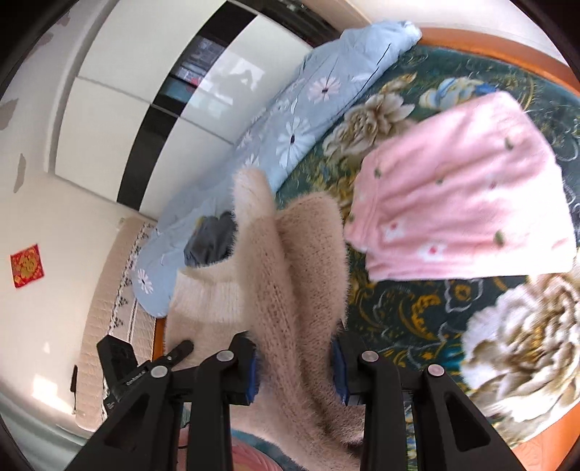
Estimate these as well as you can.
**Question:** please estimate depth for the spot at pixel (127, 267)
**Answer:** 1316 mm.

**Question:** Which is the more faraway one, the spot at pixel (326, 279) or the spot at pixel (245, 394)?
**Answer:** The spot at pixel (326, 279).

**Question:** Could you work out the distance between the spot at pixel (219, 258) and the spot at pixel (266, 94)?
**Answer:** 1438 mm.

